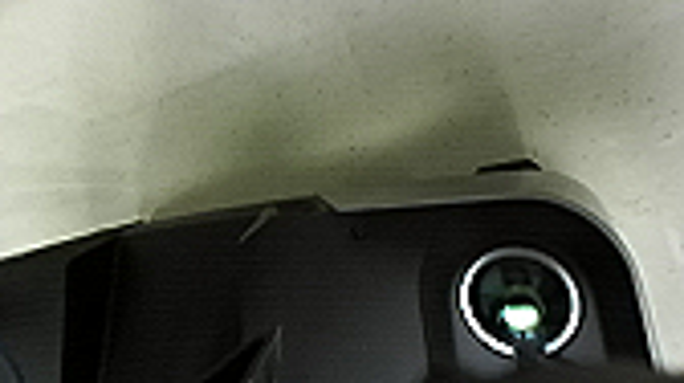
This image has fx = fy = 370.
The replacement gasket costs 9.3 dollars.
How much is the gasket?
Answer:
9.3 dollars
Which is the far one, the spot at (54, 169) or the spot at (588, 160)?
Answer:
spot at (54, 169)
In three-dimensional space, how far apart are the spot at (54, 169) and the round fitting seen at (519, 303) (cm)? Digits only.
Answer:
91.2
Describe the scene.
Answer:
A dark, angular object with a rounded corner fills the lower part of the view, with a pale speckled surface behind it. On its right side is a round, glassy part with a bright ring around it and a greenish glint. A soft shadow falls on the pale surface above the dark object.
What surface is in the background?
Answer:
It is a pale, off-white surface with small dark specks.
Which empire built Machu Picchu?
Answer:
The Inca Empire
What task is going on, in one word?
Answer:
Unclear
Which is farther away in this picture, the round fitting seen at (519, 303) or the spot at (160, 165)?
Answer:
spot at (160, 165)
